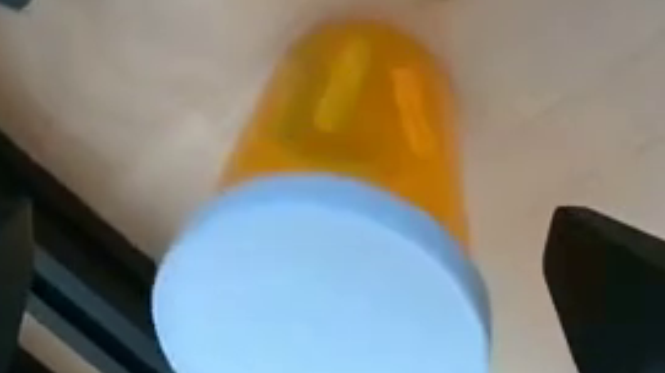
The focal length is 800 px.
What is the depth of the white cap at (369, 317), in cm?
10.5
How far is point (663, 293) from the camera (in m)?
0.081
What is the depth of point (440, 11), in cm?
14.9
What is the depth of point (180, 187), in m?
0.183
